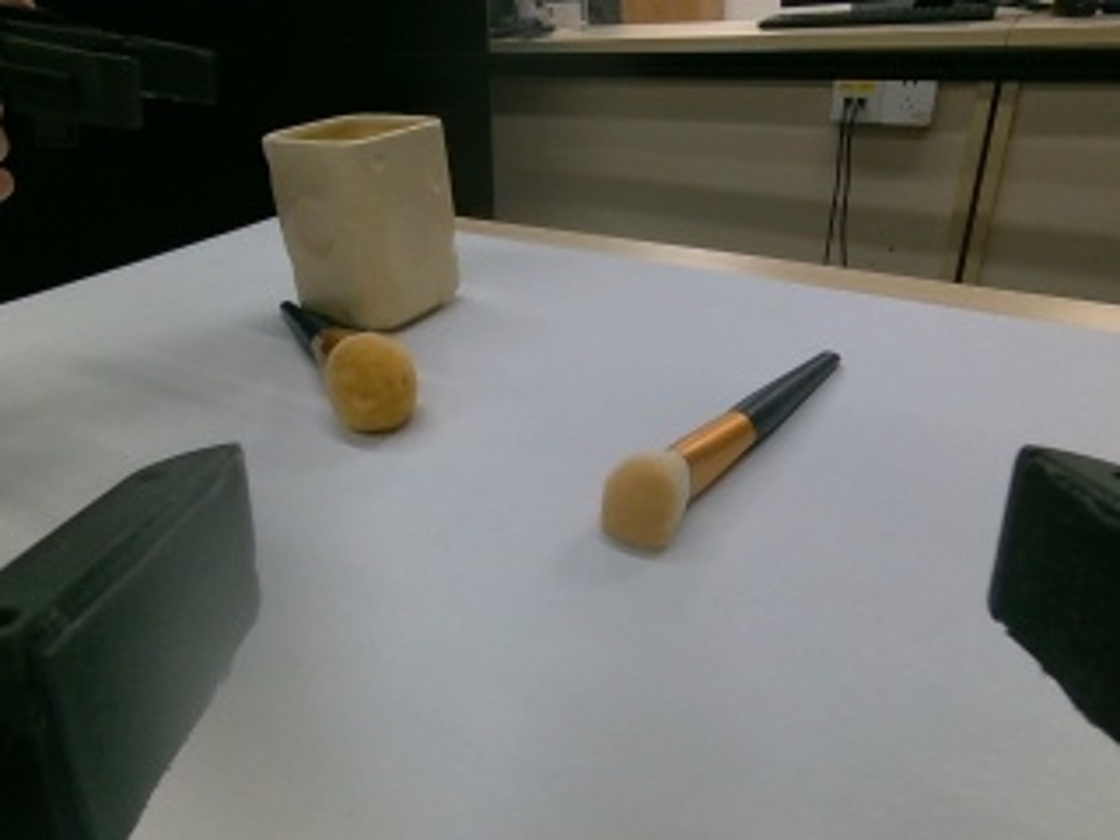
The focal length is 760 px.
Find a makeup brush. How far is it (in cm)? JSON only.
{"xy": [365, 362], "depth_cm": 33.3}
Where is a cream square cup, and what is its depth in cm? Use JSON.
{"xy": [358, 169], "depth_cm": 39.3}
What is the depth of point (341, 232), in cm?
41.1
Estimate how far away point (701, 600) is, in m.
0.239
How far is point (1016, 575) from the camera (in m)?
0.084
